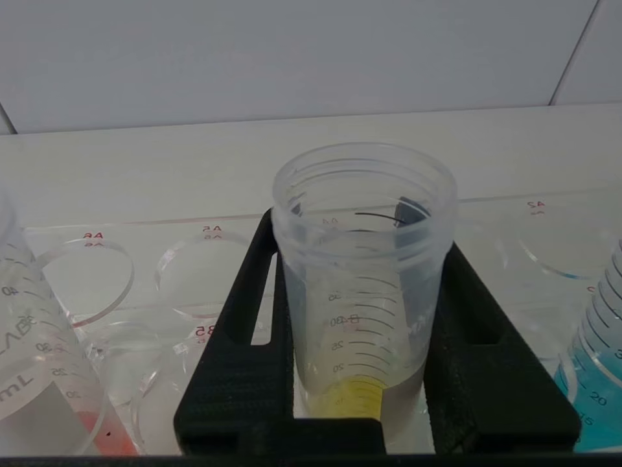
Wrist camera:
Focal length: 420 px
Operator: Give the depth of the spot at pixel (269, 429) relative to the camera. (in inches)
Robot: 2.5 inches, roughly.
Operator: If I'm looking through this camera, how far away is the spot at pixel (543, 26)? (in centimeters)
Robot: It's about 31.7 centimeters away.
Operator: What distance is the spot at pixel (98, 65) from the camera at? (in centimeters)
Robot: Maybe 31.1 centimeters.
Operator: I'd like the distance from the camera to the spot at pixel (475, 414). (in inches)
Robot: Maybe 2.6 inches.
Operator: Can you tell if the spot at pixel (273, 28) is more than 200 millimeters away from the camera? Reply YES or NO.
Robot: YES
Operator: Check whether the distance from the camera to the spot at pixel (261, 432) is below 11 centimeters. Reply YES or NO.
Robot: YES
